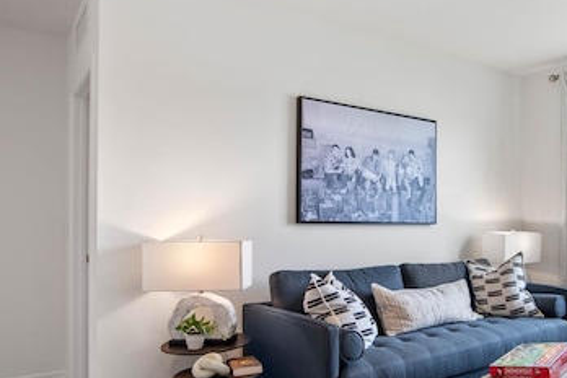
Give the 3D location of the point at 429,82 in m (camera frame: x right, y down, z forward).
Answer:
(1.21, -0.87, 4.04)

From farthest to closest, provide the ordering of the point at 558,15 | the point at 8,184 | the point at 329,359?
the point at 8,184, the point at 558,15, the point at 329,359

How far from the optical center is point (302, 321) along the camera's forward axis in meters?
2.39

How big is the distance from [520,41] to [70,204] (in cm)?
353

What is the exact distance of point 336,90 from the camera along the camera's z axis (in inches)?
141

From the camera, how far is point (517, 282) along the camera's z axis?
332 centimetres

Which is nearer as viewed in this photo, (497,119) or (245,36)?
(245,36)

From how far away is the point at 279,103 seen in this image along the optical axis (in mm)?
3377

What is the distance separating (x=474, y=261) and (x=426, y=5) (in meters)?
1.94

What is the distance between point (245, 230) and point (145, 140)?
2.47ft

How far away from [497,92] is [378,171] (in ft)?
5.59

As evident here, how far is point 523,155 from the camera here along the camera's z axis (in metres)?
4.46

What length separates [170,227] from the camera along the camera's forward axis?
2.97 m

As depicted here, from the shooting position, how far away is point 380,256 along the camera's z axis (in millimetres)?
3647

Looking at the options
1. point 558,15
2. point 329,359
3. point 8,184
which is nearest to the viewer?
point 329,359

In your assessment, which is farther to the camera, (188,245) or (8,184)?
(8,184)

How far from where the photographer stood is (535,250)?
13.0 feet

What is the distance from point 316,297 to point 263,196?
0.84 meters

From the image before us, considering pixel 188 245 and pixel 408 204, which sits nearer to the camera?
pixel 188 245

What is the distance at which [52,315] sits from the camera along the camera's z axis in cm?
392

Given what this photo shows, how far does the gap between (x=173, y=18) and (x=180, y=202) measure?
3.44 ft

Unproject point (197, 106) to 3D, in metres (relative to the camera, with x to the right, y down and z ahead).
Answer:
(-0.47, -0.47, 3.13)

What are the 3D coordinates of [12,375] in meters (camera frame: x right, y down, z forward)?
(-1.85, 1.32, 3.76)
